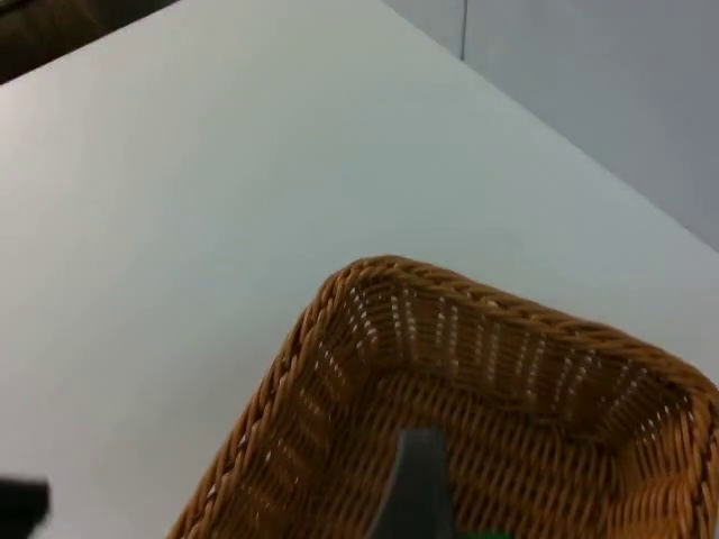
Does the camera see the spot at pixel (679,212) from a shorter distance than the spot at pixel (281,435)? Reply YES or NO.
NO

I need to know which of the spot at pixel (553,513) and the spot at pixel (455,211) is farther from the camera.
spot at pixel (455,211)

What's the z-distance of the spot at pixel (198,145) from the camera (mm)? Digits only.
486

If I'm looking through this camera, how far away is the spot at pixel (119,136) (mm)? Digits only.
495

Estimate how far from the lens the spot at pixel (278,118) is. Use mm. Digits only.
495

Can you estimate how far the spot at pixel (119,136) is from the spot at pixel (553,513) (mm)? Digits only.
380

